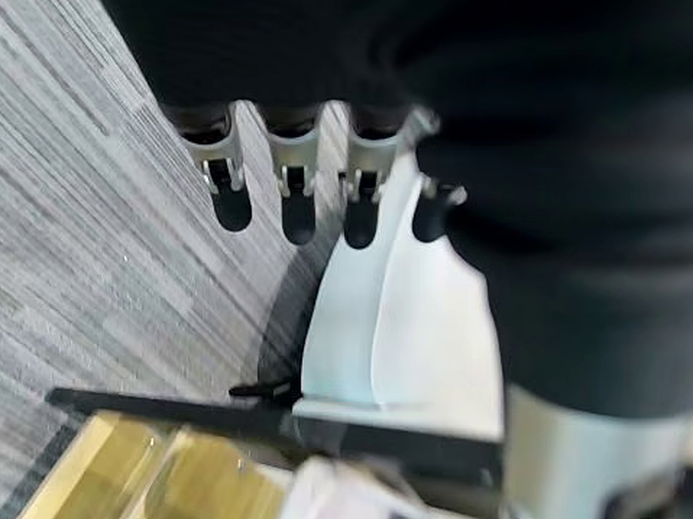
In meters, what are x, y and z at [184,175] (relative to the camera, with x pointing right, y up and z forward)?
(-0.241, 0.122, 0.698)

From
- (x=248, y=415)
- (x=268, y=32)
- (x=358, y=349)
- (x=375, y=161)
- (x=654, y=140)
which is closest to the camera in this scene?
(x=654, y=140)

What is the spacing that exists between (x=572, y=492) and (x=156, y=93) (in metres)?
0.10

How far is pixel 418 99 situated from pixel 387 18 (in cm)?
1.1

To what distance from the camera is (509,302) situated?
6.5 centimetres

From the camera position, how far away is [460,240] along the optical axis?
0.222 ft

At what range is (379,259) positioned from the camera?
2.083 feet

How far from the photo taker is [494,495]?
0.20 meters

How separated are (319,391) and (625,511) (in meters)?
0.57

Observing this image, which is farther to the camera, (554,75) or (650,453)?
(650,453)

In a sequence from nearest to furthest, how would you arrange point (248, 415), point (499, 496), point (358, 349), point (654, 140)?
point (654, 140), point (499, 496), point (248, 415), point (358, 349)

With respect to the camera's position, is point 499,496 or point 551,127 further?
point 499,496

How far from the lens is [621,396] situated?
0.06m

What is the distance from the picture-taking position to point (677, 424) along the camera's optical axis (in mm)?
66

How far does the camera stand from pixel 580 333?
5.9 centimetres

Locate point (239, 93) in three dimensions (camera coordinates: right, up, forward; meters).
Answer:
(-0.018, 0.028, 0.080)

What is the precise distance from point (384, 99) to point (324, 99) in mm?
11

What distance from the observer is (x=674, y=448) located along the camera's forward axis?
0.07m

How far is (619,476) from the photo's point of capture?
0.240 ft

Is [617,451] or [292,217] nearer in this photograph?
[617,451]

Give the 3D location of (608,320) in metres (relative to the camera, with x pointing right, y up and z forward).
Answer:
(0.033, -0.008, 0.055)

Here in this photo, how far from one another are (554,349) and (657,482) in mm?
37

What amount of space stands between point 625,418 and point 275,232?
745 millimetres
